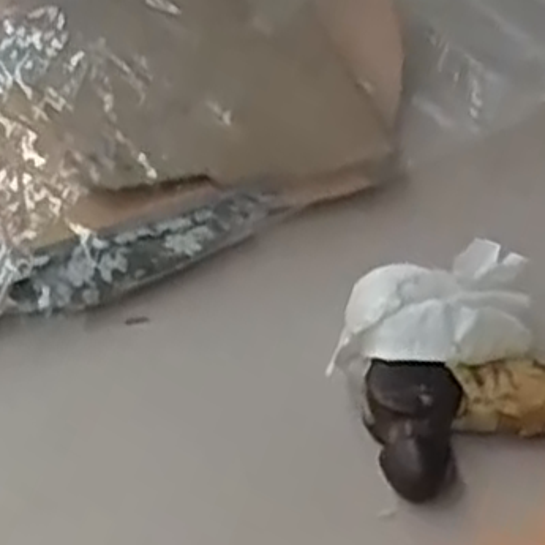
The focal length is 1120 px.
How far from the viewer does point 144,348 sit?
0.392 meters

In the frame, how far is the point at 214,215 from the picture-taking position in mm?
430

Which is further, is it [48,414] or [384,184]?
[384,184]

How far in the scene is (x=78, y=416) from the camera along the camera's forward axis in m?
0.370

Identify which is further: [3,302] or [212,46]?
[212,46]

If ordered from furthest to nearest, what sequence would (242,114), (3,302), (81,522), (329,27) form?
(329,27) > (242,114) > (3,302) > (81,522)

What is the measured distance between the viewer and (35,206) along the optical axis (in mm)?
410

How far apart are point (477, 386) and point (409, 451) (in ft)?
0.100

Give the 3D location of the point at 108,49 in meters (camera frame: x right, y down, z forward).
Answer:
(-0.066, -0.089, 0.452)

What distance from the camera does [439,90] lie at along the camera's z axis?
0.465m

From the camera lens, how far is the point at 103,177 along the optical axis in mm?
419

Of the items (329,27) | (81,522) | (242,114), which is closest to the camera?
(81,522)

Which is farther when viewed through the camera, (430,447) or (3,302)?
(3,302)

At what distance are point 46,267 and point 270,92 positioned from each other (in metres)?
0.119

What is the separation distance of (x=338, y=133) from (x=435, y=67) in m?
0.050

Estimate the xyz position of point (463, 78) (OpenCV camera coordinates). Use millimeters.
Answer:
(76, -77, 461)

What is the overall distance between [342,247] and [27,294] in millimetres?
125

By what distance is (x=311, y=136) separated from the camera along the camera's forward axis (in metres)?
0.446

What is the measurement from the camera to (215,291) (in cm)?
41.7

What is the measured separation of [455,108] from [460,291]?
0.118 m

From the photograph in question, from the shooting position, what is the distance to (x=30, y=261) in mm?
398

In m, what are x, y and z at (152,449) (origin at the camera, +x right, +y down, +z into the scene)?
(-0.039, 0.058, 0.364)

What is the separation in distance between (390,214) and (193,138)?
8.5 centimetres
